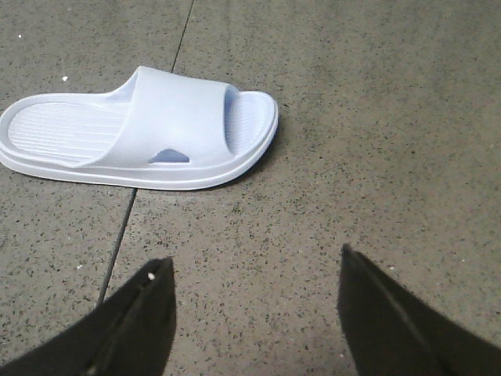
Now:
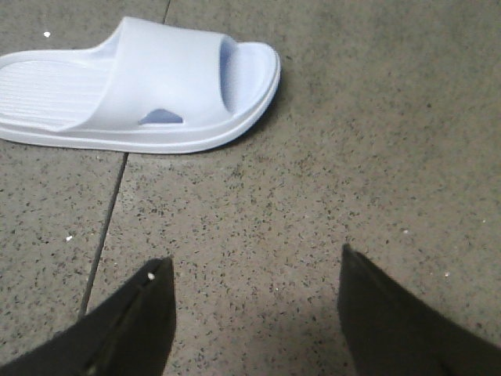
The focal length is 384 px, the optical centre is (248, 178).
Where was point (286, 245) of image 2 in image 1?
[281, 278]
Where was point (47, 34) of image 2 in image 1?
[65, 79]
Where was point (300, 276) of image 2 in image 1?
[294, 307]
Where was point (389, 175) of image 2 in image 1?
[376, 215]
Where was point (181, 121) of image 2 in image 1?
[187, 160]
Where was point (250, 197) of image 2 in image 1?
[248, 232]
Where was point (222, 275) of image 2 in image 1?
[221, 304]
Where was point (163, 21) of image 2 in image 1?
[171, 69]
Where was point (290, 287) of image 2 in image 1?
[284, 317]
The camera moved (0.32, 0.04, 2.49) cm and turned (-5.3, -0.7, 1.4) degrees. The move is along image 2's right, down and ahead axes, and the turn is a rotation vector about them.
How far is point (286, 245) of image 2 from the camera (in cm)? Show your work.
Match in image 1: (281, 278)
Lens distortion: small
With the camera's turn undone = (281, 278) rotated by (5.3, 0.7, -1.4) degrees = (287, 240)
Shift in y = 240 - 245 = -5 px, too small to triangulate
Depth ≈ 25.3 cm
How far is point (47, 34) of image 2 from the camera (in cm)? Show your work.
Match in image 1: (65, 79)
Lens distortion: small
With the camera's turn undone = (65, 79) rotated by (5.3, 0.7, -1.4) degrees = (63, 45)
Shift in x = 63 - 47 = 16 px
Pixels from centre = 63 - 248 = -185 px
Depth = (focal length × move right - pixels from centre × move ahead) / shift = (384 × 0.32 - (-185) × 2.49) / 16 = (122.88 - (-460.65)) / 16 = 583.53 / 16 = 36.5 cm
